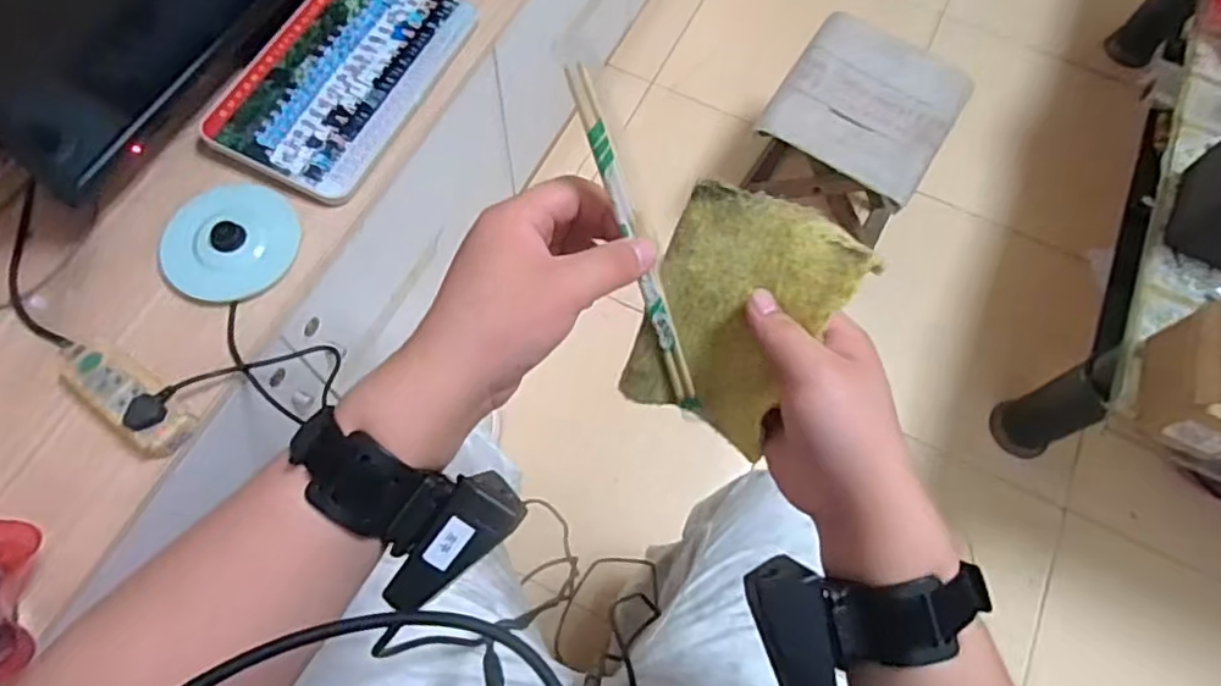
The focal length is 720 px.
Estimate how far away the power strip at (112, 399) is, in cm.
75.0
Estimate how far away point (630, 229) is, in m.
0.36
